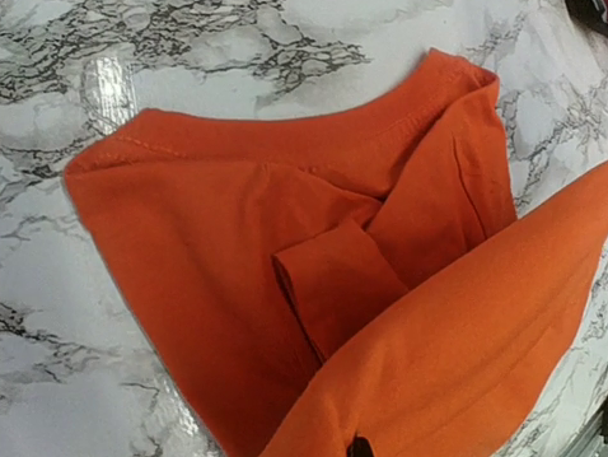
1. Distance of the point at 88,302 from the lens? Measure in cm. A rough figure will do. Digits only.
15
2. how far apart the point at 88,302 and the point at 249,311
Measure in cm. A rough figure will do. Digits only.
7
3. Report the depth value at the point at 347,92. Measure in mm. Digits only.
211
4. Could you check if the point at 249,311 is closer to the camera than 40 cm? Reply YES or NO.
YES
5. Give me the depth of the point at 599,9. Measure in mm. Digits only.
338
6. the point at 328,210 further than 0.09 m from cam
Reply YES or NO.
YES
